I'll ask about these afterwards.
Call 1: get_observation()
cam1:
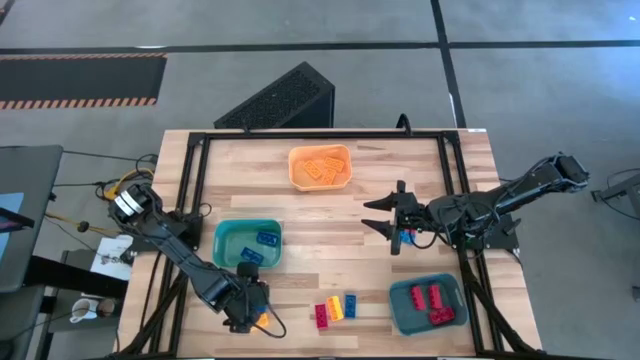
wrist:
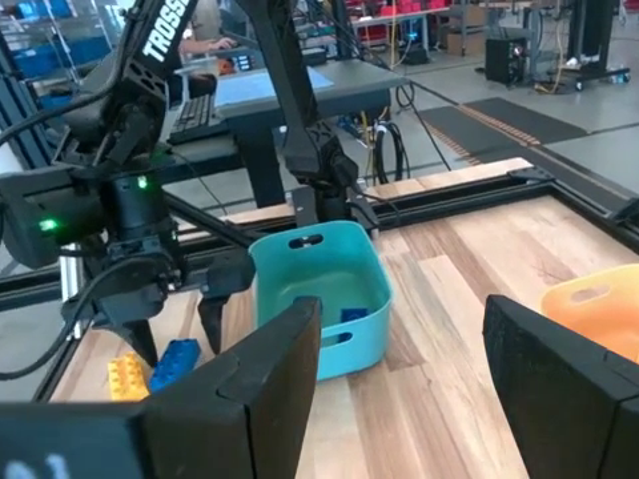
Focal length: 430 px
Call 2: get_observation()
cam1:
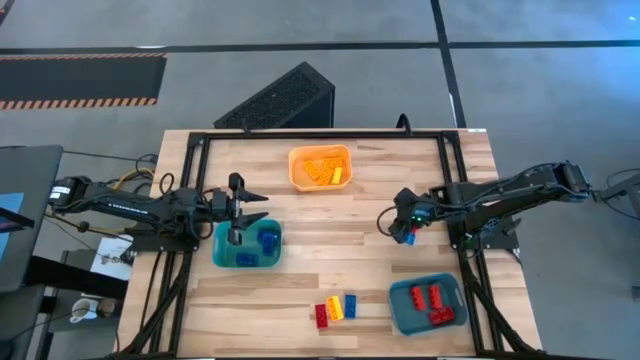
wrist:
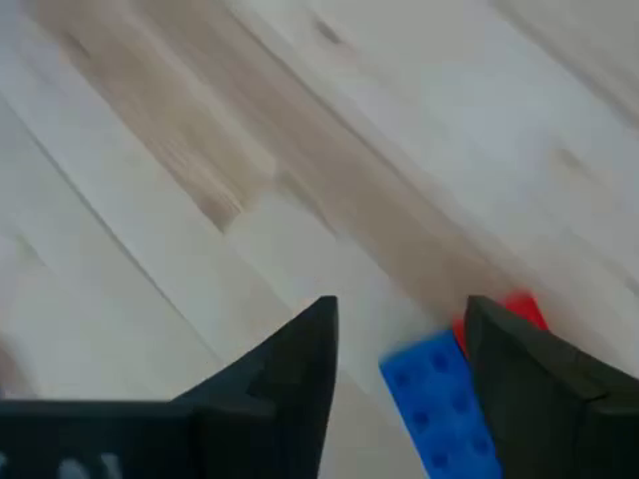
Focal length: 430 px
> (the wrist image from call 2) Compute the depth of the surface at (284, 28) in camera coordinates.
about 20.5 cm
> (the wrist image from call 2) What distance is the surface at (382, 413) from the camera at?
about 18.4 cm
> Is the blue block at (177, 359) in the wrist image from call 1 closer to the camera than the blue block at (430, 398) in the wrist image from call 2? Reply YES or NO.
NO
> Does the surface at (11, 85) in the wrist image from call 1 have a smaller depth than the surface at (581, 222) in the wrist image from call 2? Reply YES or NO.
NO
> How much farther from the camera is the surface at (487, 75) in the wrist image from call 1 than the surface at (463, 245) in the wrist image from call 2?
489.0 cm
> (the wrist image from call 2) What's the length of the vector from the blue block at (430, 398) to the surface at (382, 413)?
about 3.2 cm
